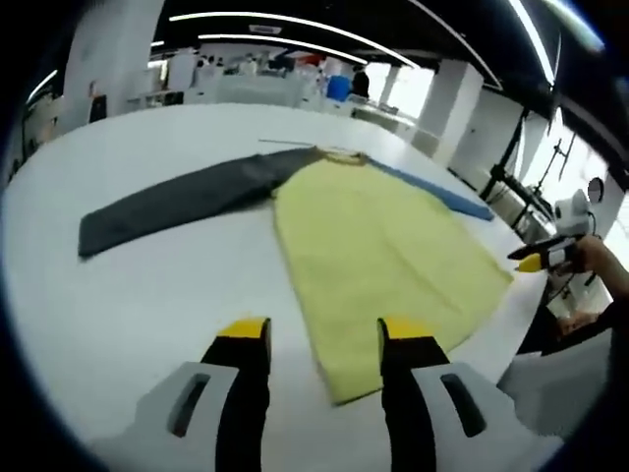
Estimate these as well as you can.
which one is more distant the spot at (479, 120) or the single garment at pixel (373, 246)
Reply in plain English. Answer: The spot at (479, 120) is deeper.
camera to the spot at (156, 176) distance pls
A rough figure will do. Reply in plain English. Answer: Roughly 25 centimetres.
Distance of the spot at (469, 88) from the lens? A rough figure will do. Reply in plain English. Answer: About 263 centimetres from the camera.
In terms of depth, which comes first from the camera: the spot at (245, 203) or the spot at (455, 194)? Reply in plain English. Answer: Closer: the spot at (245, 203)
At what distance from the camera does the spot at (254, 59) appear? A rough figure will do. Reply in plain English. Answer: I'd estimate 392 centimetres.
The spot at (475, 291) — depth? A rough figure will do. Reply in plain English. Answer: It's about 23 centimetres away.
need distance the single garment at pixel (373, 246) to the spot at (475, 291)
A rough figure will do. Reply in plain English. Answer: Just about 17 centimetres.
